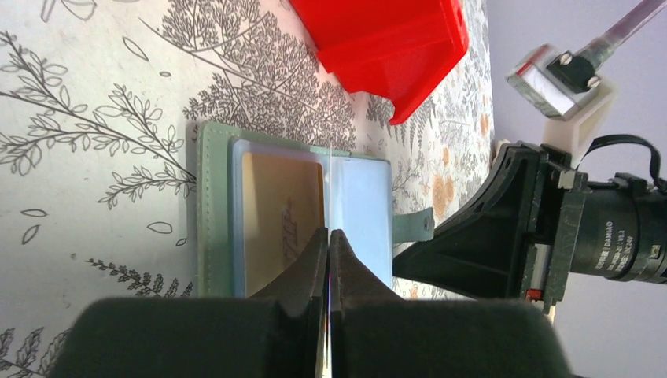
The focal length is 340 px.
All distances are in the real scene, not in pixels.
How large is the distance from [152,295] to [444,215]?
31.9 cm

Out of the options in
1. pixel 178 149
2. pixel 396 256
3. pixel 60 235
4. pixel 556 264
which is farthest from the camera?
pixel 396 256

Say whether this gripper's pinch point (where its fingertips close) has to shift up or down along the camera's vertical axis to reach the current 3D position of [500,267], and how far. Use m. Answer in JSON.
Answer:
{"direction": "down", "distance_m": 0.029}

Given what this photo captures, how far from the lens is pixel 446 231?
8.98 inches

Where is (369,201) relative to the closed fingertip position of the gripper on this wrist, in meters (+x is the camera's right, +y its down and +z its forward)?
(0.022, -0.013, 0.051)

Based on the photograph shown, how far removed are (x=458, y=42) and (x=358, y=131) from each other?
0.291ft

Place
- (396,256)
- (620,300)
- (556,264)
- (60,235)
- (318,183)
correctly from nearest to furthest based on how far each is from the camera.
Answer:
(60,235) → (318,183) → (556,264) → (396,256) → (620,300)

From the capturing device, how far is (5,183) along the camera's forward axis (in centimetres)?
8.3

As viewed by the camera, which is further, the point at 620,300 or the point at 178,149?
the point at 620,300

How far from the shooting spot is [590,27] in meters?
0.620

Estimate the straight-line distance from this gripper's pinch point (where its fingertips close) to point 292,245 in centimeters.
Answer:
1.8

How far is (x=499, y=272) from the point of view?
215 mm

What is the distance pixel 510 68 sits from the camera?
0.691m

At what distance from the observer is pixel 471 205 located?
0.760ft

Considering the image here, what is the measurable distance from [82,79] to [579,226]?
0.753 ft

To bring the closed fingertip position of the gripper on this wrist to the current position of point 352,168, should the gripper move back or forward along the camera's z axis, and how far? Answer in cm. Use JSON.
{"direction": "forward", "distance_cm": 4.0}

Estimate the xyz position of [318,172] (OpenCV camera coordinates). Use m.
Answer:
(-0.008, -0.010, 0.170)

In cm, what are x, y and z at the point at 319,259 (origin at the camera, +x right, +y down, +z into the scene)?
(-0.5, 2.1, 10.6)

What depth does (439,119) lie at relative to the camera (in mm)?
378

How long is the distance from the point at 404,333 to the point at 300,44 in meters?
0.177

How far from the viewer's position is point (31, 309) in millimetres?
86

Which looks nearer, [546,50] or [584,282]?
[546,50]

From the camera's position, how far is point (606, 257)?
0.626 ft

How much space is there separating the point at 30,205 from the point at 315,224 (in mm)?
105

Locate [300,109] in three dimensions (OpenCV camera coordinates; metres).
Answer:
(-0.018, -0.044, 0.179)

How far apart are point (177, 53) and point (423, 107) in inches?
10.19

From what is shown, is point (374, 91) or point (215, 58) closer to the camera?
point (215, 58)
